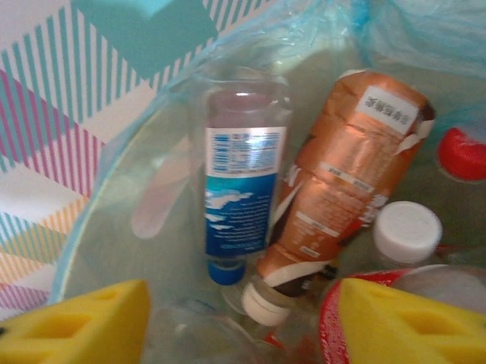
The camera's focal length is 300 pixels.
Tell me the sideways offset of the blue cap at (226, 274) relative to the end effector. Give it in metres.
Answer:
left by 0.012 m
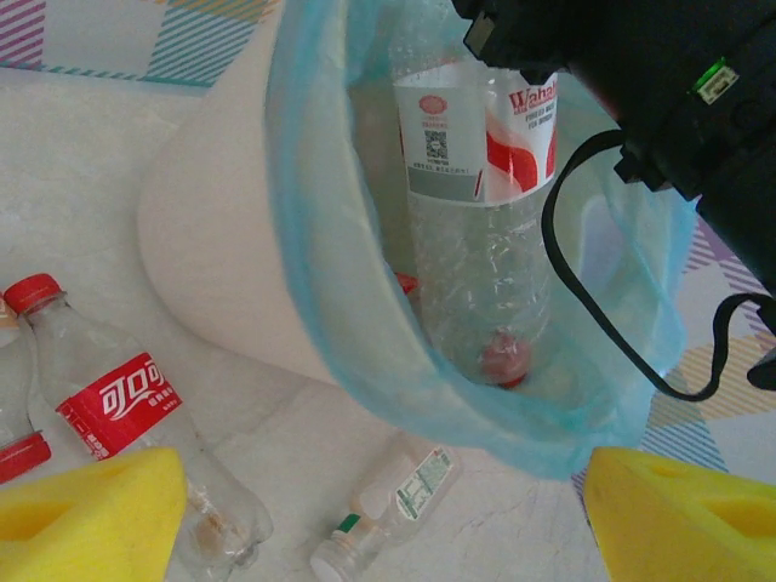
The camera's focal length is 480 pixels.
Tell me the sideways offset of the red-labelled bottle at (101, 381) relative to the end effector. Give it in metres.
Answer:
left by 0.180 m
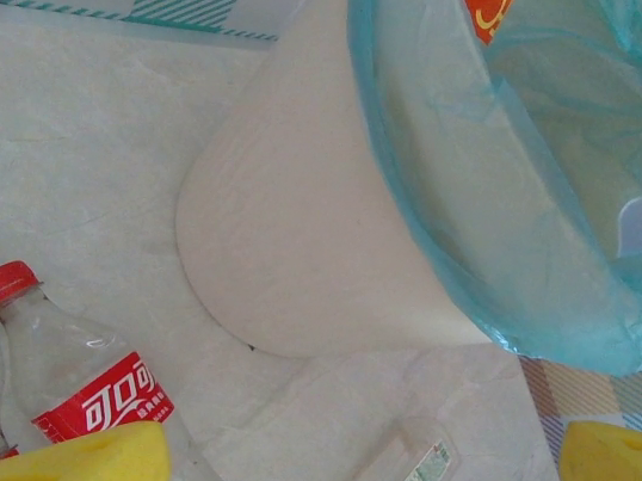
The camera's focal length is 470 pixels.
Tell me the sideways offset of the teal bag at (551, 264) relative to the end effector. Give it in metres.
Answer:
right by 0.064 m
